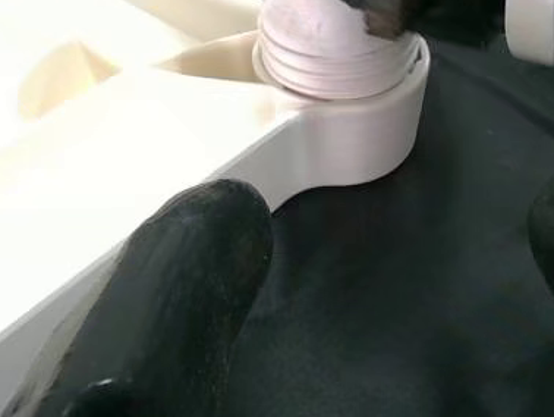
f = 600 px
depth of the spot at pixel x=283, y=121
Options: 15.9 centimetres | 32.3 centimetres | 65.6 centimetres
15.9 centimetres

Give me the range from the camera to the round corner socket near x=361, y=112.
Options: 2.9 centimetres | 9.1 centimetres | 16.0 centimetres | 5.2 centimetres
16.0 centimetres

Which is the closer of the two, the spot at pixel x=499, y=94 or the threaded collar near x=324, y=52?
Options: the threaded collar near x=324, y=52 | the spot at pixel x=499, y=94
the threaded collar near x=324, y=52

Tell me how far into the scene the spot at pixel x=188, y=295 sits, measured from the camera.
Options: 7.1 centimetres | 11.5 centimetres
7.1 centimetres

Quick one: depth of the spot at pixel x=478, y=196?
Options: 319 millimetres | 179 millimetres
179 millimetres

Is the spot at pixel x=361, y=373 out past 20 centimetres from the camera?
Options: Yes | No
No

